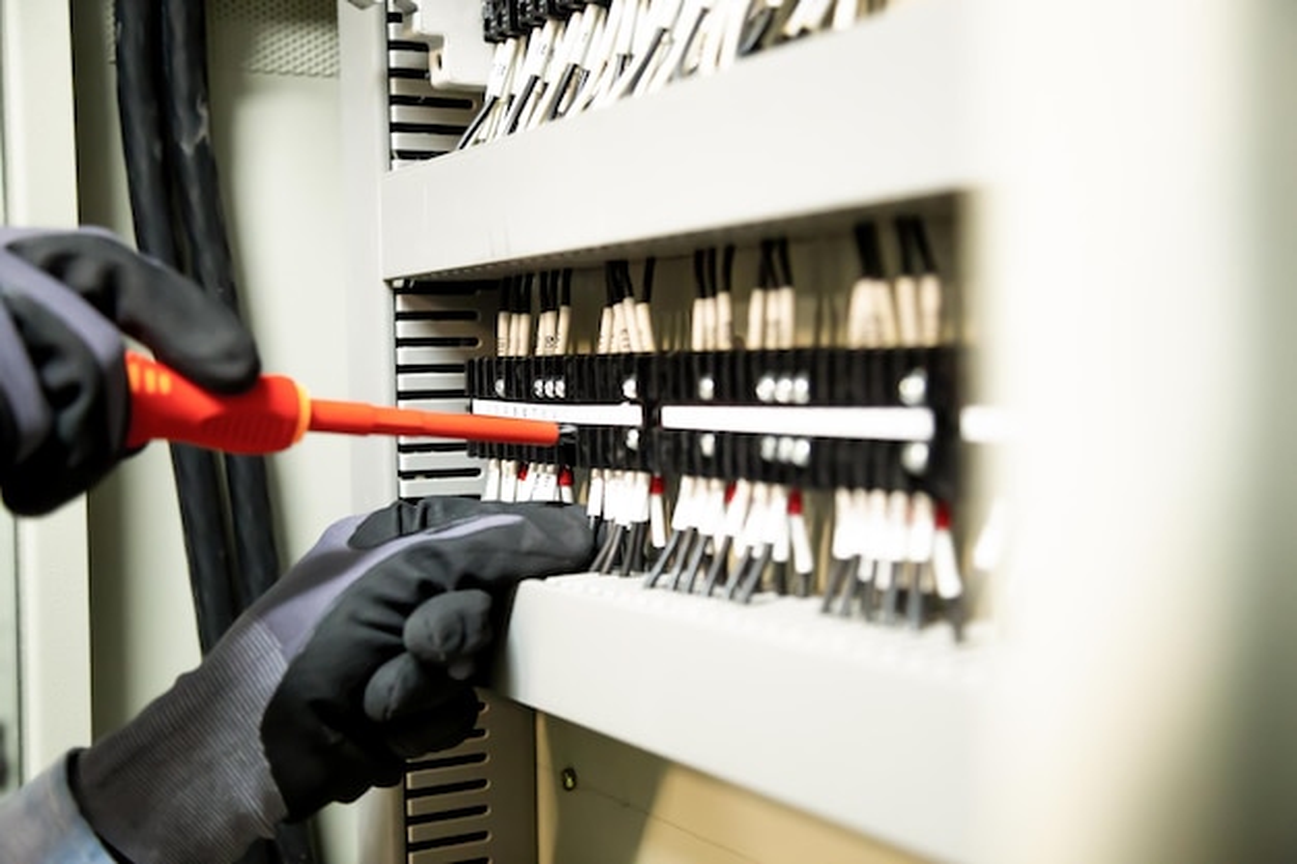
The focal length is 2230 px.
Depth-wise, which is further back, point (552, 566) or point (1082, 610)? Format: JSON
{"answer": "point (552, 566)"}

what depth is the screwdriver located at (289, 417) at
Answer in cm. Format: JSON
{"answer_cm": 97.4}

depth of point (1225, 247)
Answer in cm. Format: JSON
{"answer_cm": 87.5}

The screwdriver located at (289, 417) is how far from point (949, 446) in cm? Format: JSON
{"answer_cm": 30.0}

How far does the camera sit from point (949, 446) in cm? Format: JSON
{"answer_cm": 84.9}

